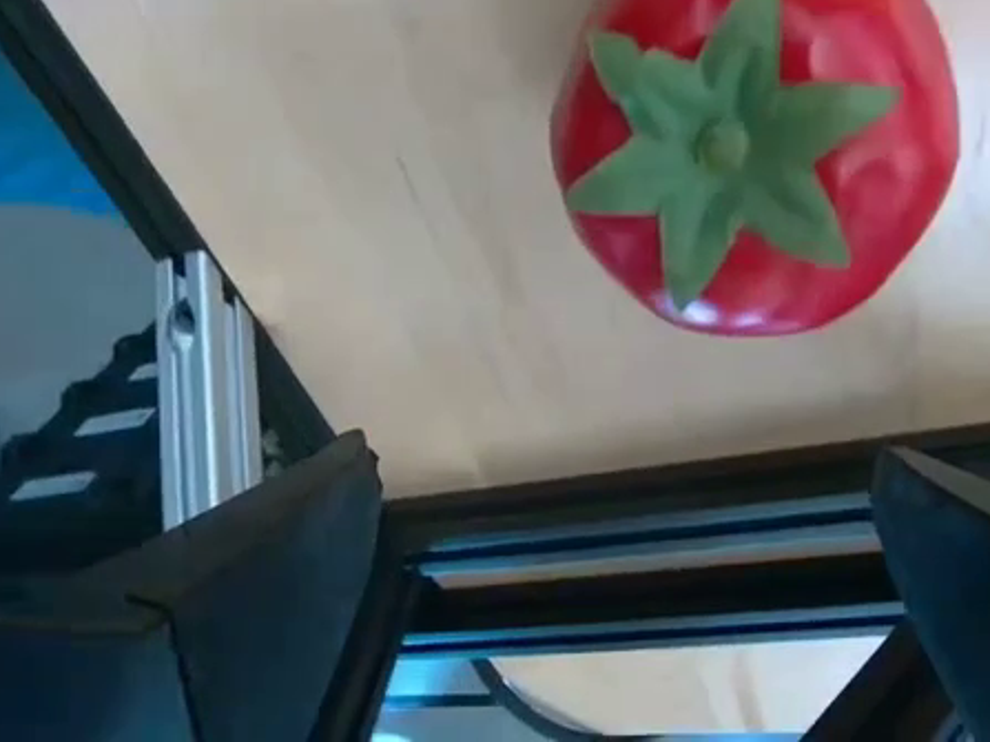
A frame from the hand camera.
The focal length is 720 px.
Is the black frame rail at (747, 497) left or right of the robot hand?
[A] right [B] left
A
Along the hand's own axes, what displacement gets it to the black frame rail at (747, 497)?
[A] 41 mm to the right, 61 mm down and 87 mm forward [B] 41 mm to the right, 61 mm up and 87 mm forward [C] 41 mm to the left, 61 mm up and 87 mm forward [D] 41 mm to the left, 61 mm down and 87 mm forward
A
